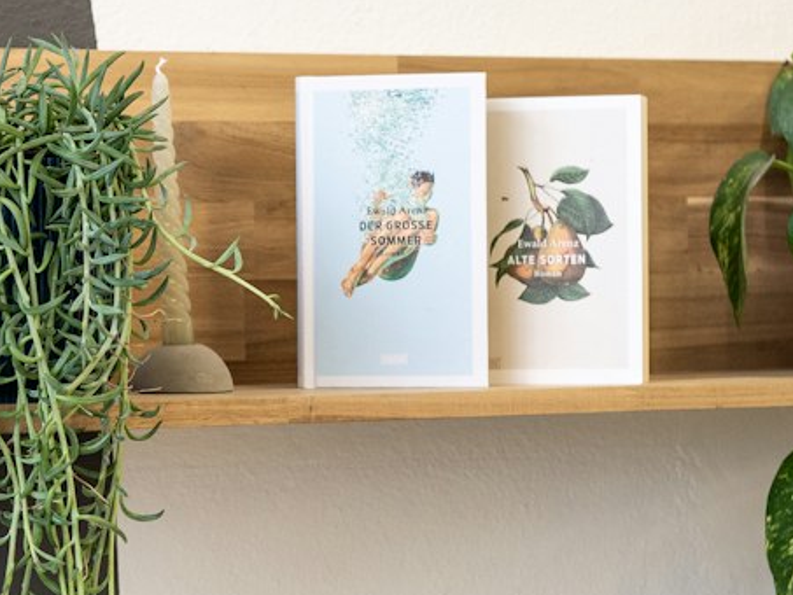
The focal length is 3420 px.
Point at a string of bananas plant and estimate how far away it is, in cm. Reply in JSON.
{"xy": [7, 489], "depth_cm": 222.2}
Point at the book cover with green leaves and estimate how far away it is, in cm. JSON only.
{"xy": [568, 240], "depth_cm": 233.9}
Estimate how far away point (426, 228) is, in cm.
229.2
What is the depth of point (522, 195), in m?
2.35
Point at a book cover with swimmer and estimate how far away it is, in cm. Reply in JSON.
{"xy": [392, 231], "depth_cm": 229.4}
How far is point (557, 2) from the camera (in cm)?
250.5
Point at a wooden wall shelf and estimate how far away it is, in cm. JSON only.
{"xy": [237, 174], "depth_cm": 240.7}
